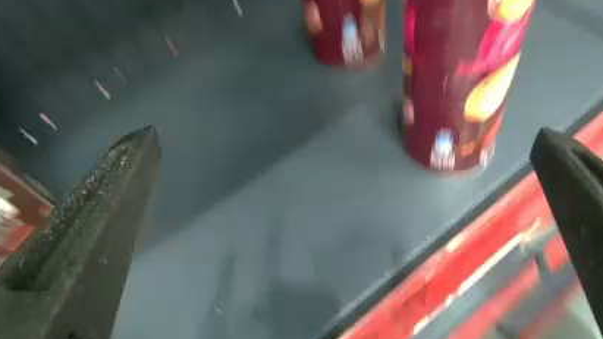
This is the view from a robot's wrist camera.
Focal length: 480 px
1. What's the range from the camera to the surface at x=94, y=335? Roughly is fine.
Maybe 9 centimetres.
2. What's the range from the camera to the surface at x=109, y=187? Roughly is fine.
Maybe 10 centimetres.
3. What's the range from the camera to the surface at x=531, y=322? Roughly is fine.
Maybe 106 centimetres.
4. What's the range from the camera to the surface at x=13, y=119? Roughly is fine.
Maybe 40 centimetres.
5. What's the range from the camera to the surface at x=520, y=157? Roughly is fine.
Maybe 34 centimetres.
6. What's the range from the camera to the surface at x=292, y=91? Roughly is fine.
Maybe 40 centimetres.
